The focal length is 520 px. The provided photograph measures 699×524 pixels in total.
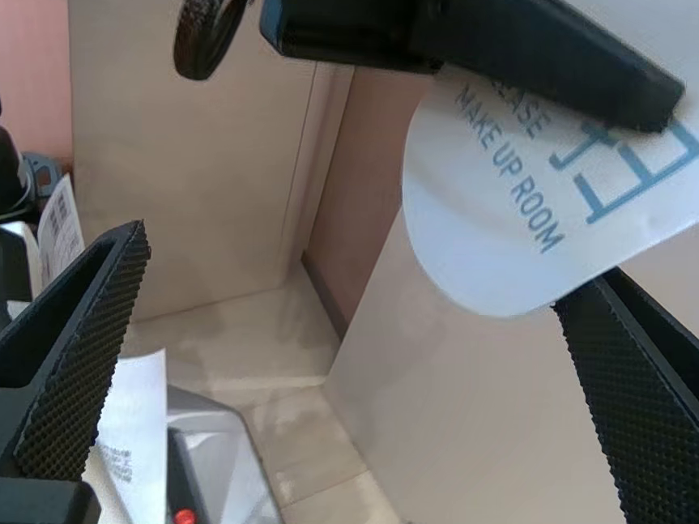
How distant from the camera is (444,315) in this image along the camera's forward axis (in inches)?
26.10

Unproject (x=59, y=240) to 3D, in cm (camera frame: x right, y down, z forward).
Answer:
(-19.3, -1.4, 32.6)

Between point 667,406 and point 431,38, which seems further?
point 431,38

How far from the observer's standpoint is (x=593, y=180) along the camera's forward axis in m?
0.12

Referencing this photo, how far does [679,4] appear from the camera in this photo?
10.3 cm

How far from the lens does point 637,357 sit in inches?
3.54

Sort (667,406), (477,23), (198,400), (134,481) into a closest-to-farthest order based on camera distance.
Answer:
1. (667,406)
2. (477,23)
3. (134,481)
4. (198,400)

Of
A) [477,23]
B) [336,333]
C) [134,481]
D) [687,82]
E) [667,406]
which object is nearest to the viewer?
[667,406]

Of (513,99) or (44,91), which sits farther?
(44,91)

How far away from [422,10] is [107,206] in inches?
31.05

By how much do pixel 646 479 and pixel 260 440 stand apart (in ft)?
3.09

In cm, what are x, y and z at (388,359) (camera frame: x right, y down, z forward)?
(5.7, 15.2, 81.6)

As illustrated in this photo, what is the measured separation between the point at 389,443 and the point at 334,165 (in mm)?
518

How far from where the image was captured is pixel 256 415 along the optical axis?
98.2cm

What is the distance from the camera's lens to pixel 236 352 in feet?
3.47

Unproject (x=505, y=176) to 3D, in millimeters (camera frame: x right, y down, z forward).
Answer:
(38, -21, 134)

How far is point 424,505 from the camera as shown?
849 millimetres

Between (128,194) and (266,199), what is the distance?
0.27 meters

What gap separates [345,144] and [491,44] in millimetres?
858

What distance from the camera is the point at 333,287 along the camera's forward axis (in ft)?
3.73

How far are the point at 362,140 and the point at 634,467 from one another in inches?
33.85

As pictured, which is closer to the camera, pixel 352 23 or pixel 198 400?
pixel 352 23

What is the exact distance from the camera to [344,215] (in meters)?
1.03
